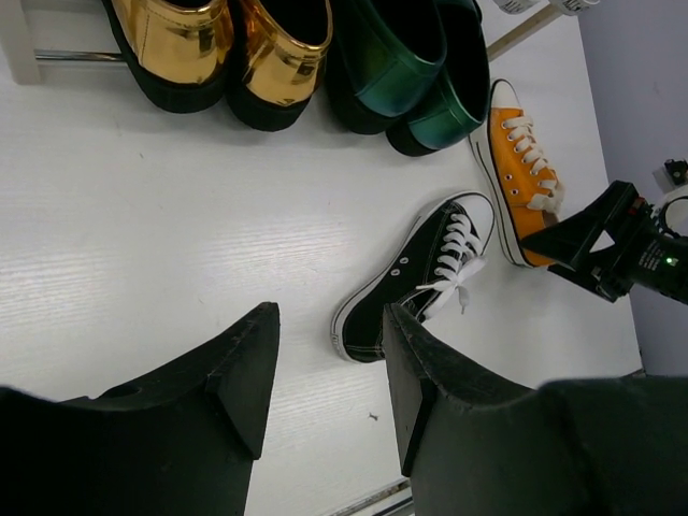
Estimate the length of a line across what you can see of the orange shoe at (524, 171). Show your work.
True span ≈ 7.2 cm
Edges: (489, 183), (548, 164)
Apparent span = sqrt((548 - 489)^2 + (183 - 164)^2) = 62 px
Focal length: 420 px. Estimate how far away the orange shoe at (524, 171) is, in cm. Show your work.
Distance = focal length * true span / apparent span = 420 * 7.2 / 62 = 48.8 cm
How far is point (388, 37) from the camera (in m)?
0.33
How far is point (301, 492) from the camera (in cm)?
38.0
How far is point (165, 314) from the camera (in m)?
0.34
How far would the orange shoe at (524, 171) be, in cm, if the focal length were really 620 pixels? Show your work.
Distance = focal length * true span / apparent span = 620 * 7.2 / 62 = 72.0 cm
